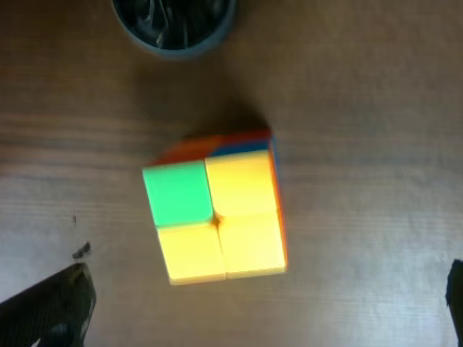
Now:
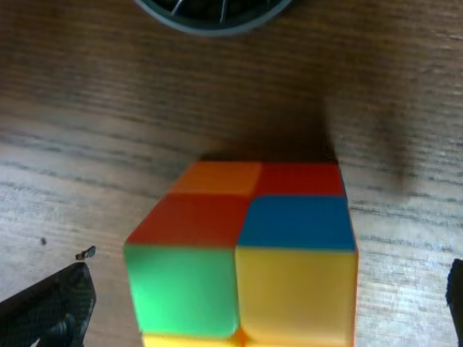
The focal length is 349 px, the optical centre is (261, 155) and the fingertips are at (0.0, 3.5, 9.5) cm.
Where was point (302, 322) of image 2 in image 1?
[249, 200]
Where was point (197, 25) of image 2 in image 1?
[170, 51]
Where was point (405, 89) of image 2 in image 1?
[303, 76]
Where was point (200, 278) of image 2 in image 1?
[188, 182]
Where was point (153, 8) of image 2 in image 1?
[145, 42]
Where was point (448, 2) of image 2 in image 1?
[317, 24]
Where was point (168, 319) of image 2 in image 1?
[172, 214]
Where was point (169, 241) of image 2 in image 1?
[170, 162]
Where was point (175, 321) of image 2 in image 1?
[176, 215]
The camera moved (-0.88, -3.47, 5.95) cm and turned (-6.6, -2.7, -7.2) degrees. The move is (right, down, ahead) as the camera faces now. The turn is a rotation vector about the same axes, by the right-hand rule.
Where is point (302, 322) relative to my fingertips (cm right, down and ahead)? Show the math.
In image 1: (249, 200)
Lens distortion: small
Without the rotation = (249, 200) rotated by (6.6, 2.7, 7.2) degrees = (262, 159)
Shift in y = 159 − 322 = -163 px
Pixels from centre = 159 − 155 = 4 px
Depth = (focal length × move down − pixels from centre × move ahead) ÷ shift = (349 × (-3.47) − 4 × 5.95) ÷ (-163) = (-1211.03 − 23.8) ÷ (-163) = -1234.83 ÷ (-163) = 7.6 cm
Right of the camera = (x − centre x) × depth ÷ focal length = (302 − 261) × 7.6 ÷ 349 = 0.9 cm
Down from the camera = (y − centre y) × depth ÷ focal length = (322 − 155) × 7.6 ÷ 349 = 3.6 cm
From the fingertips = (right, down, depth) − fingertips = (0.9, 3.6, 7.6) − (0.0, 3.5, 9.5) = (0.9, 0.1, -1.9) cm
Between the fingers? yes
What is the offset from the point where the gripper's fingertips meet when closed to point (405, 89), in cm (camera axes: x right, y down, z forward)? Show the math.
In image 1: (303, 76)
Lens distortion: small
Without the rotation = (303, 76) rotated by (6.6, 2.7, 7.2) degrees = (334, 39)
Shift in x = 334 − 405 = -71 px
Pixels from centre = 334 − 261 = 73 px
Depth = (focal length × move right − pixels from centre × move ahead) ÷ shift = (349 × (-0.88) − 73 × 5.95) ÷ (-71) = (-307.12 − 434.35) ÷ (-71) = -741.47 ÷ (-71) = 10.4 cm
Right of the camera = (x − centre x) × depth ÷ focal length = (405 − 261) × 10.4 ÷ 349 = 4.3 cm
Down from the camera = (y − centre y) × depth ÷ focal length = (89 − 155) × 10.4 ÷ 349 = -2.0 cm
From the fingertips = (right, down, depth) − fingertips = (4.3, -2.0, 10.4) − (0.0, 3.5, 9.5) = (4.3, -5.5, 0.9) cm
Between the fingers? no
